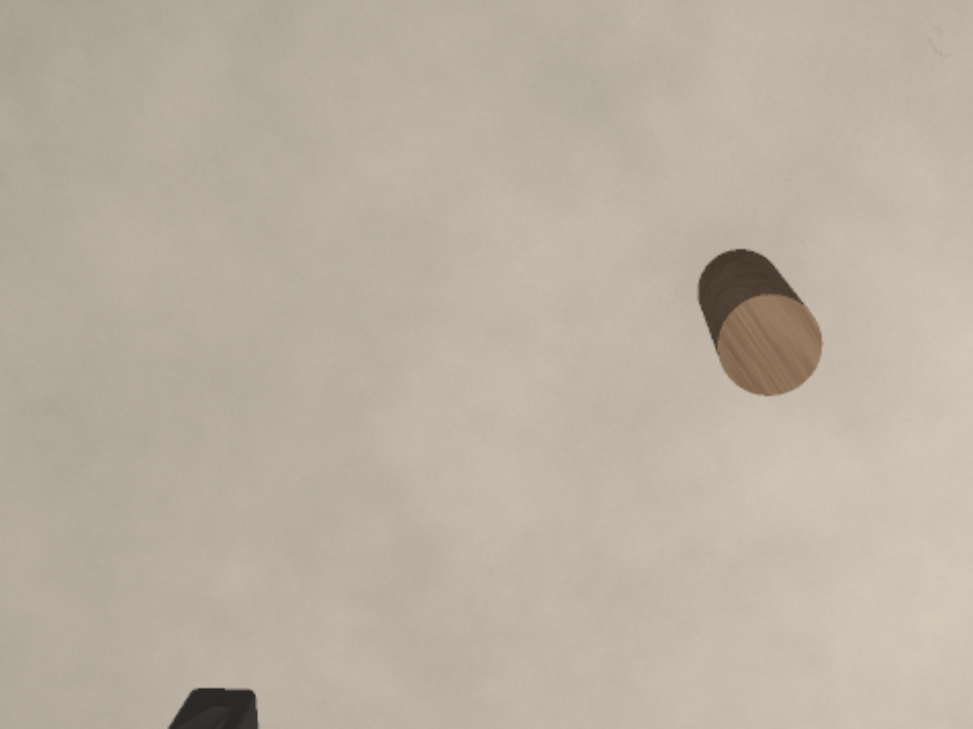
<question>Is the target, the cylinder, left or right of where the fingers are? Answer in a sentence.</question>
<answer>To line up with the cylinder, the gripper must shift right.</answer>
<question>In the wrist cam view, is the cylinder up or down from where the gripper points, and by how much? (in m) Answer in a sentence.</question>
<answer>The up/down move of the end effector in its own frame that lines it up with the cylinder is 0.033 metres up.</answer>
<question>How far is the cylinder from where the picture was taken? (in m) Answer in a sentence.</question>
<answer>The photo places the cylinder at a depth of 0.251 metres.</answer>
